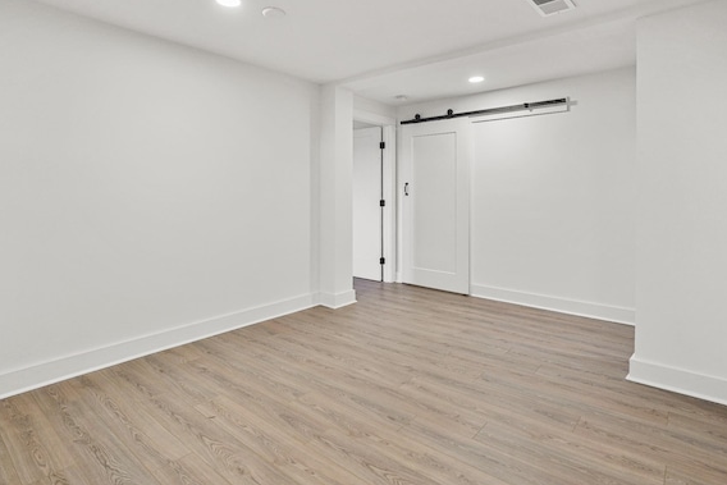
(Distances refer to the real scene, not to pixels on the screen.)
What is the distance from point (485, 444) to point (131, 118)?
10.7ft

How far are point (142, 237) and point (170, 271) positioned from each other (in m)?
0.37

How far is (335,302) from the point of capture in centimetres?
472

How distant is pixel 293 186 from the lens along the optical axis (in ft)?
14.8

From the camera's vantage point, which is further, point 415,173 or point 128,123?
point 415,173

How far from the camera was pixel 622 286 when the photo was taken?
13.4 ft

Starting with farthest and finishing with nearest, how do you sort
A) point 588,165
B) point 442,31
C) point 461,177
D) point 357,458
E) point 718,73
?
point 461,177, point 588,165, point 442,31, point 718,73, point 357,458

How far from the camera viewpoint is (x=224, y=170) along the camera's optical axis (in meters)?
3.87

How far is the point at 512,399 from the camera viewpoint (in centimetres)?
253

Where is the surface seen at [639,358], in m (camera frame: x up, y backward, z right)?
(-0.78, -2.74, 1.85)

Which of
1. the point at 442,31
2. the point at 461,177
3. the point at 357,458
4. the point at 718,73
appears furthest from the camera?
the point at 461,177

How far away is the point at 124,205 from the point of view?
3.23 metres

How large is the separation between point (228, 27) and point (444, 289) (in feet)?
12.5

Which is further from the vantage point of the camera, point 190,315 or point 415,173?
point 415,173

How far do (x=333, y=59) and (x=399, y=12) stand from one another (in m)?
1.11

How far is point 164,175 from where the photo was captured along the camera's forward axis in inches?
136

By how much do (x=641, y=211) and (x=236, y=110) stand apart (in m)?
3.39

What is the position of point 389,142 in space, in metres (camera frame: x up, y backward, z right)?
(1.39, -5.88, 0.37)

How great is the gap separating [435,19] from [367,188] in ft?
11.0

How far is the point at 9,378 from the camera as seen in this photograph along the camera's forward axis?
8.86 ft

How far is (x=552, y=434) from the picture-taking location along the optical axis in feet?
7.03

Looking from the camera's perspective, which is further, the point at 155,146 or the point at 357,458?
the point at 155,146

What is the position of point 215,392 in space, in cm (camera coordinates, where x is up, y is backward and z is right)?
(-95, -269, -94)
